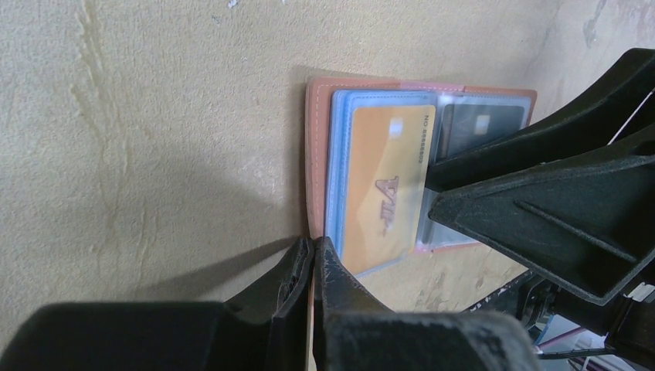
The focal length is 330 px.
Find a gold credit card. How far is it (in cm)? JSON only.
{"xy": [391, 129], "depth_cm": 15.7}
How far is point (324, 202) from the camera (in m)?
0.148
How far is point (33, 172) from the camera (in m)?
0.091
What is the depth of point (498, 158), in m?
0.174
